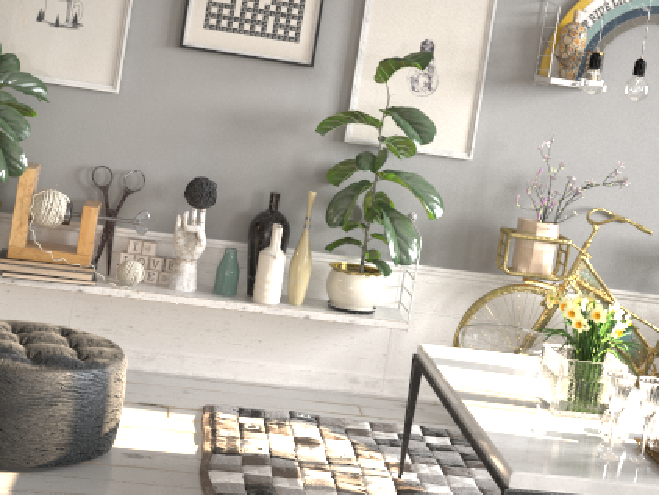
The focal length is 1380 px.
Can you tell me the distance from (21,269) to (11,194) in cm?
41

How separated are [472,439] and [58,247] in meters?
2.52

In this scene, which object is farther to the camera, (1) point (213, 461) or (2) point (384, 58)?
(2) point (384, 58)

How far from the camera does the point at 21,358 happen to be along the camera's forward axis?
4653 millimetres

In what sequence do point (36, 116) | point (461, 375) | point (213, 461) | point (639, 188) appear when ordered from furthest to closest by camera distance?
point (639, 188)
point (36, 116)
point (213, 461)
point (461, 375)

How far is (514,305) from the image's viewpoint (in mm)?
6267

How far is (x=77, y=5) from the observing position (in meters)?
5.85

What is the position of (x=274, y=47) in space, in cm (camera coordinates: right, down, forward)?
(-24, -86, 596)

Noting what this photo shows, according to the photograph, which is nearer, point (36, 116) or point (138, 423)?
point (138, 423)

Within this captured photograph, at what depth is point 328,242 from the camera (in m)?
6.14

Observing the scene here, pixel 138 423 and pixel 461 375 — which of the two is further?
pixel 138 423

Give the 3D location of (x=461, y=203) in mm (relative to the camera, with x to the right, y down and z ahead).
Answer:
(589, -195, 6168)

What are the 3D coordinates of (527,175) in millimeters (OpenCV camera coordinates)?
(888, -321, 6178)

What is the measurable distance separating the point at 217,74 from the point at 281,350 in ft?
4.07

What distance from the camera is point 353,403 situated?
19.8 feet

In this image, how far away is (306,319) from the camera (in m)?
6.18

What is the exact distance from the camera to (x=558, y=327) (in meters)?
6.30

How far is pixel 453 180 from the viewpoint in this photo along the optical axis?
6148mm

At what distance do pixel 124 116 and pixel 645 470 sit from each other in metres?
3.07

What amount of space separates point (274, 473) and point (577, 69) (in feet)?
7.51

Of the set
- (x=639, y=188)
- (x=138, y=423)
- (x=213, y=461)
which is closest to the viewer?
(x=213, y=461)

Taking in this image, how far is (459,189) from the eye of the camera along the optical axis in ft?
20.2

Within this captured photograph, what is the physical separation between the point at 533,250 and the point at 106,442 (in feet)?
6.82
